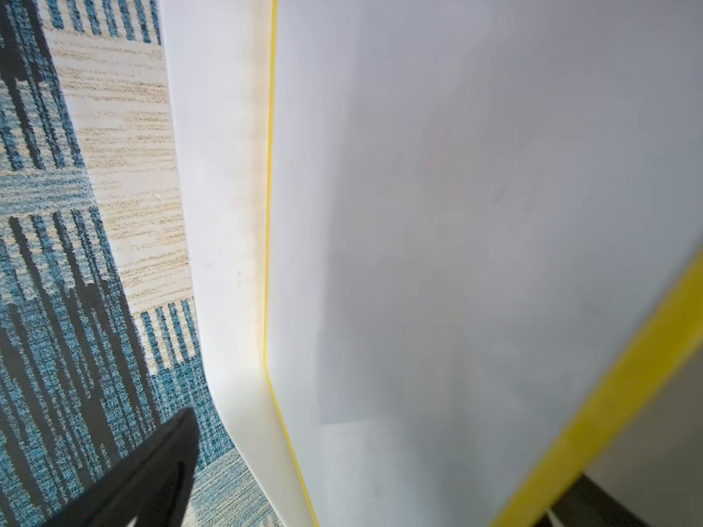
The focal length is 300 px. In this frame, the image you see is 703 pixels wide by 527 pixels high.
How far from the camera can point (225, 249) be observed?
0.234m

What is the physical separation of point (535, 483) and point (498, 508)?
0.295 ft

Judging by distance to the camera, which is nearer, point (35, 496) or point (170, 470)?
point (170, 470)

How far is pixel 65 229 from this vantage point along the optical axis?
0.888 feet

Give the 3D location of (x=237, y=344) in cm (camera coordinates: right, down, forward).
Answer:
(-10.8, 7.1, 27.9)

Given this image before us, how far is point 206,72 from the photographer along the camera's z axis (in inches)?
6.90

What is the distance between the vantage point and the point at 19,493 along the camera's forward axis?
266mm

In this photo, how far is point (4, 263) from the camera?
0.245m

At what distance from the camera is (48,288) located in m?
0.267

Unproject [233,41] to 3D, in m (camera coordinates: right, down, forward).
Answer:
(-0.072, -0.125, 0.176)

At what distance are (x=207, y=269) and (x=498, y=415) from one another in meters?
0.211

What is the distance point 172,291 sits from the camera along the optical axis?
33.9 centimetres

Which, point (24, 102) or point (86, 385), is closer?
point (24, 102)

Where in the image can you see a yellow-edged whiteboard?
[498,229]

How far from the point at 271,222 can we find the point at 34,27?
0.844ft

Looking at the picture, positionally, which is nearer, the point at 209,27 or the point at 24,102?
the point at 209,27

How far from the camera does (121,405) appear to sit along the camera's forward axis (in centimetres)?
31.6

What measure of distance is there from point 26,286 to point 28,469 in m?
0.160
